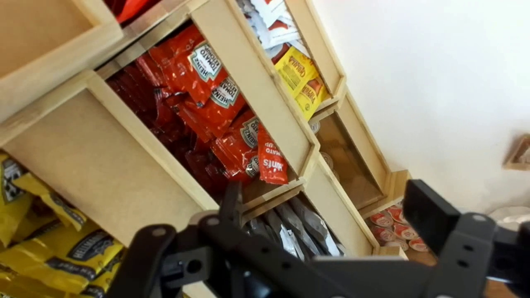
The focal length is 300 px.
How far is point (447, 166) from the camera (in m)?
0.403
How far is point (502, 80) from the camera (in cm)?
31.3
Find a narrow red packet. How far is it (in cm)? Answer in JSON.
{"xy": [271, 159], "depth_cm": 24.3}
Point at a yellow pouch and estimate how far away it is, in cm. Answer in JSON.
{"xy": [68, 254], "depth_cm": 11.5}
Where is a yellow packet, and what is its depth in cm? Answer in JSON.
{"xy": [296, 72], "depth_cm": 30.5}
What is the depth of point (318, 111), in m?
0.345
